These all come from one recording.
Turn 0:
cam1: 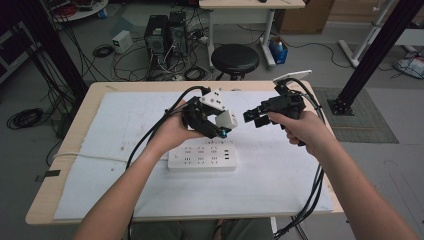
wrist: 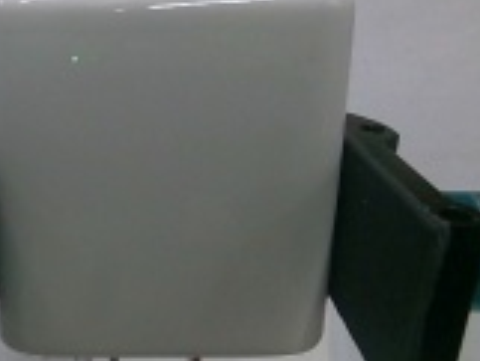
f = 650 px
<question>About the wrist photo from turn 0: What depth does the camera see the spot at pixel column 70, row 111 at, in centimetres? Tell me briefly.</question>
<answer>Depth: 8.6 centimeters.</answer>
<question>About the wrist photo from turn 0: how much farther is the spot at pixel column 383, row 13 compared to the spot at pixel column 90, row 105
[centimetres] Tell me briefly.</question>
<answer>About 25.7 centimeters further away.</answer>
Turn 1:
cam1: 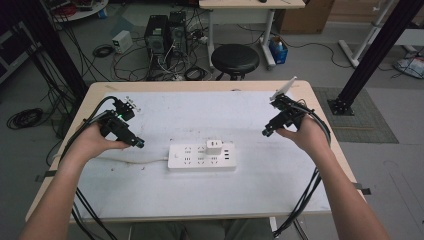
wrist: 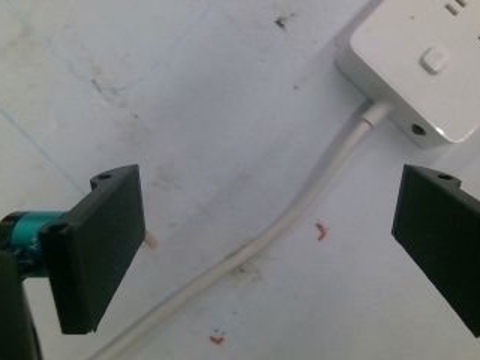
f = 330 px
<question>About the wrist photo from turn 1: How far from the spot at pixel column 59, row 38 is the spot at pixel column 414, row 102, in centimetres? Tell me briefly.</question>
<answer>Roughly 22.4 centimeters in a straight line.</answer>
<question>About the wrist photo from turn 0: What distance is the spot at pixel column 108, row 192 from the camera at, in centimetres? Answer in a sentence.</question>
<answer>The depth is 9.0 centimeters.</answer>
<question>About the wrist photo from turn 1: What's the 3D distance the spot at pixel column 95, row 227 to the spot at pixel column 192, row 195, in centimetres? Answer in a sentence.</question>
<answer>That's roughly 13.3 centimeters.</answer>
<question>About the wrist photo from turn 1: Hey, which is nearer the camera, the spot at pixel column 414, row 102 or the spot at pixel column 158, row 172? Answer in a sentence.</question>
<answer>The spot at pixel column 414, row 102 is closer to the camera.</answer>
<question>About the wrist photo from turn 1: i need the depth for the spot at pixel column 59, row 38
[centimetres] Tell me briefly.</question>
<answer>21.4 centimeters, roughly.</answer>
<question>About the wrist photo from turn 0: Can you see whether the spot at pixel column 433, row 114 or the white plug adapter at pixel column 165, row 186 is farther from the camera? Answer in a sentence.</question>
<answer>That's the spot at pixel column 433, row 114.</answer>
